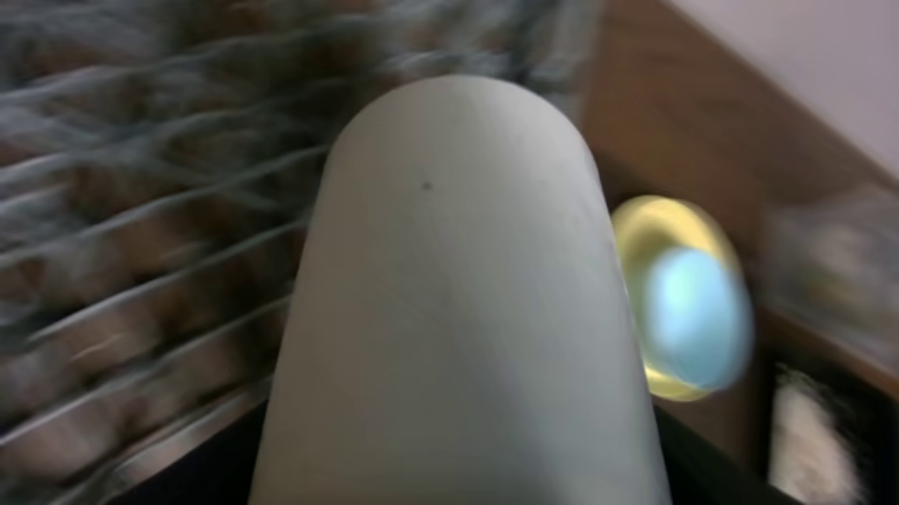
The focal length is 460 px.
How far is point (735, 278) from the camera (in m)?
0.484
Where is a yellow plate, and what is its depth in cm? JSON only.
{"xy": [660, 223], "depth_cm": 42.6}
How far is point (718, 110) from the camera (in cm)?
52.2
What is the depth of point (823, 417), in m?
0.524
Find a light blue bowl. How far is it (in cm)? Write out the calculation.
Pixel: (697, 323)
Opposite edges: (697, 250), (697, 386)
Size in the image = 386 - 250 = 136 px
Actual size ≈ 12.4 cm
Distance from the camera = focal length × actual size / size in the image = 460 × 12.4 / 136 = 41.9 cm
